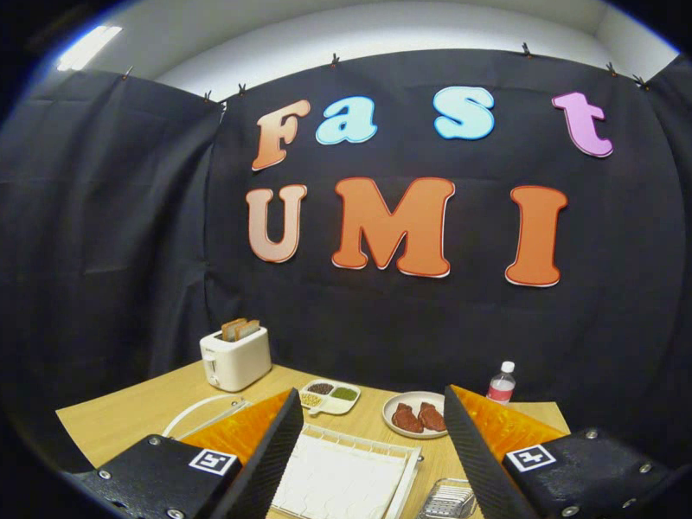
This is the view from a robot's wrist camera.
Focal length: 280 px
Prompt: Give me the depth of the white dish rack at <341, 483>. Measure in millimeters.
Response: About 326 millimeters.

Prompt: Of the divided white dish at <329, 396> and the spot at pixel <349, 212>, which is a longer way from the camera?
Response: The spot at pixel <349, 212>.

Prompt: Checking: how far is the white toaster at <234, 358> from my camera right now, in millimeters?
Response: About 627 millimeters.

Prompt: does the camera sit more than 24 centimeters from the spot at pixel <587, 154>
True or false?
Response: True.

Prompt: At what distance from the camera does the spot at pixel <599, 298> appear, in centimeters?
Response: About 50.2 centimeters.

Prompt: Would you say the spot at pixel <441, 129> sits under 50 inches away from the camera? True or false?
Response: True.

